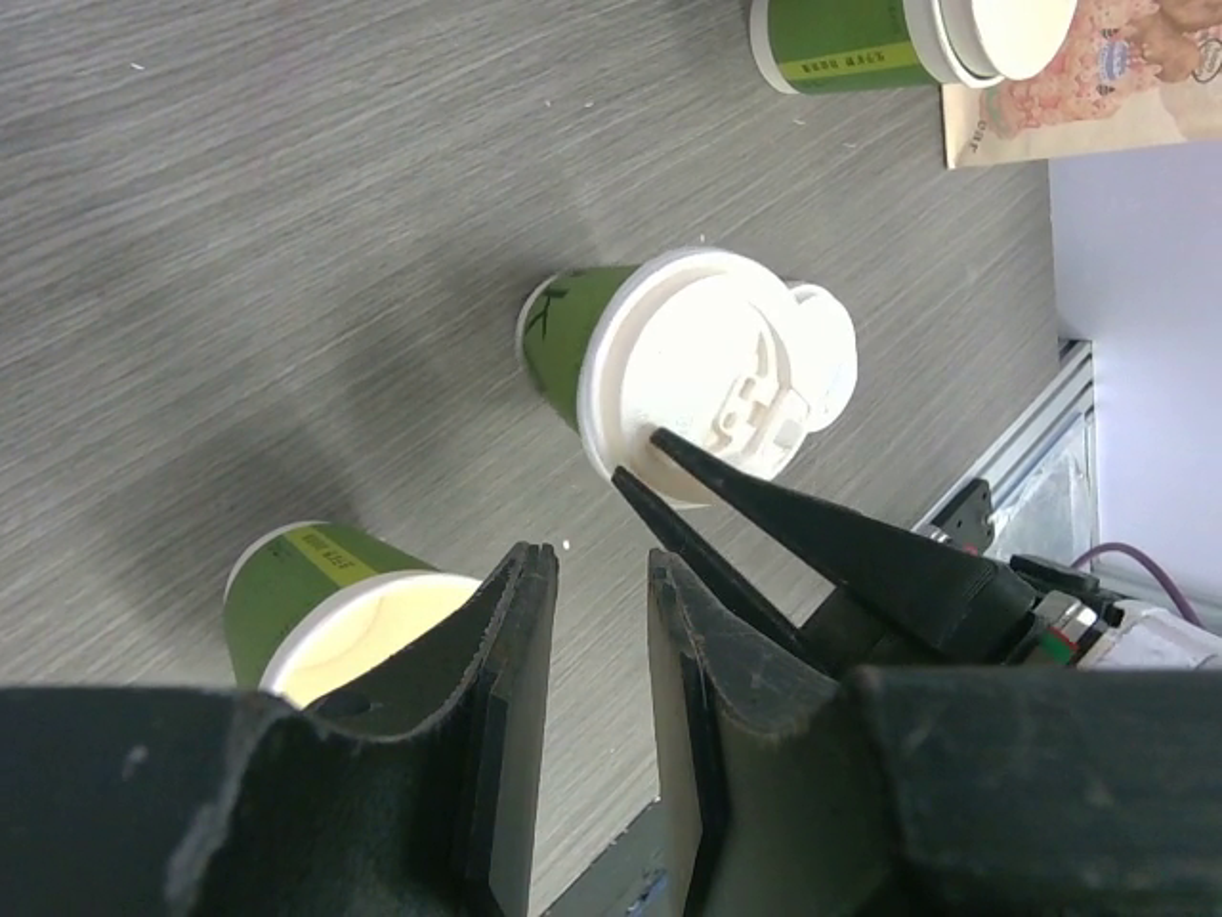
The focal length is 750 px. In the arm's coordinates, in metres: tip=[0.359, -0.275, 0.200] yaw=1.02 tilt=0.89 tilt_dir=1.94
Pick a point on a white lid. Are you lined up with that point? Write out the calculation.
White lid: at (697, 354)
Where the gripper would land if lowered vertically: (319, 430)
Gap right in the image ≈ 0.088 m
Gap up in the image ≈ 0.033 m
Image right, in the arm's axes = (cos(yaw), sin(yaw)) = (cos(1.02), sin(1.02)) = (0.523, 0.852)
Image up, in the arm's axes = (-sin(yaw), cos(yaw)) = (-0.852, 0.523)
Move = gap right × image right + gap up × image up = 0.088 × (0.523, 0.852) + 0.033 × (-0.852, 0.523) = (0.018, 0.092) m
New position = tip + move = (0.359, -0.275) + (0.018, 0.092) = (0.377, -0.183) m
Distance to move = √(0.018² + 0.092²) = 0.094 m
Lined up (within 0.02 m)? 0.094 ≥ 0.02, so no
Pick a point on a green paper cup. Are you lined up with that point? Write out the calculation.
Green paper cup: at (325, 600)
Where the gripper would land if lowered vertically: (319, 430)
Gap right in the image ≈ -0.029 m
Gap up in the image ≈ -0.031 m
Image right, in the arm's axes = (cos(yaw), sin(yaw)) = (cos(1.02), sin(1.02)) = (0.523, 0.852)
Image up, in the arm's axes = (-sin(yaw), cos(yaw)) = (-0.852, 0.523)
Move = gap right × image right + gap up × image up = -0.029 × (0.523, 0.852) + (-0.031) × (-0.852, 0.523) = (0.011, -0.041) m
New position = tip + move = (0.359, -0.275) + (0.011, -0.041) = (0.370, -0.316) m
Distance to move = √(0.011² + (-0.041)²) = 0.042 m
Lined up (within 0.02 m)? 0.042 ≥ 0.02, so no
